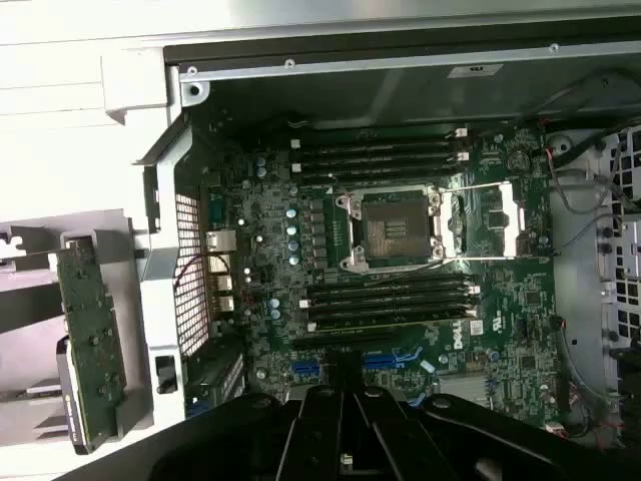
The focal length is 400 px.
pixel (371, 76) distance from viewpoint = 225 mm
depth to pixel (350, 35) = 199 mm
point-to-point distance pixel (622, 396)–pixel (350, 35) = 346 mm
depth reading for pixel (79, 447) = 294 mm
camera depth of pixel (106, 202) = 365 mm
